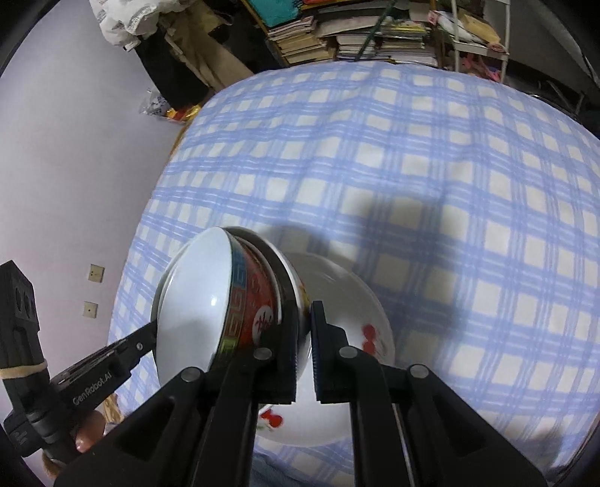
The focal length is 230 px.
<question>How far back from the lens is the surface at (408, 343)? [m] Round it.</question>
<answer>~0.18 meters.</answer>
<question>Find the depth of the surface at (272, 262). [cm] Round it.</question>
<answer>~13 centimeters.</answer>
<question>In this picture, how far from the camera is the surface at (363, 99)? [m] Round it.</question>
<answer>~0.26 meters.</answer>
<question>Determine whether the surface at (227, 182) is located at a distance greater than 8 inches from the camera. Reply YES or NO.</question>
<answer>YES.</answer>
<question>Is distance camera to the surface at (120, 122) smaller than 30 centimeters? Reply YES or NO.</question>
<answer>NO.</answer>
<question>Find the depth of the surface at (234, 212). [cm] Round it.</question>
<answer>~29 centimeters.</answer>
